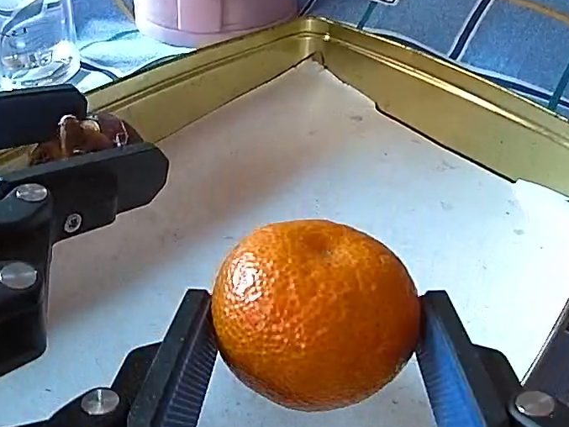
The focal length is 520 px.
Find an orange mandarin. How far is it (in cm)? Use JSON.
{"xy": [318, 314], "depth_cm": 9.7}
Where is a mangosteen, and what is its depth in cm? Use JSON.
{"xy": [85, 134], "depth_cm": 14.2}
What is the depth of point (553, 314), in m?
0.18
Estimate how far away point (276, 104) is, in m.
0.29
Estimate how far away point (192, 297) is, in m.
0.11
